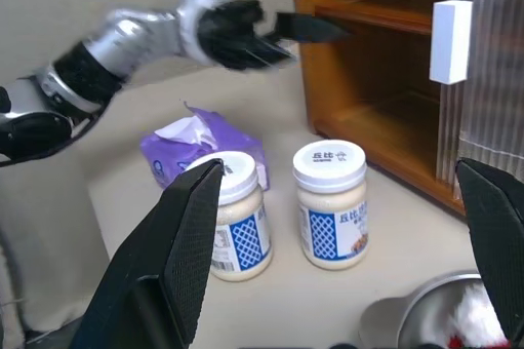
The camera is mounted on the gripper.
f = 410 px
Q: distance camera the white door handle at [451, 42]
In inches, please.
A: around 10.9 inches
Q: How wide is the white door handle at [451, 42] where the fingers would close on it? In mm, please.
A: around 27 millimeters
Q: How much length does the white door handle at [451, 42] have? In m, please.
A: around 0.057 meters
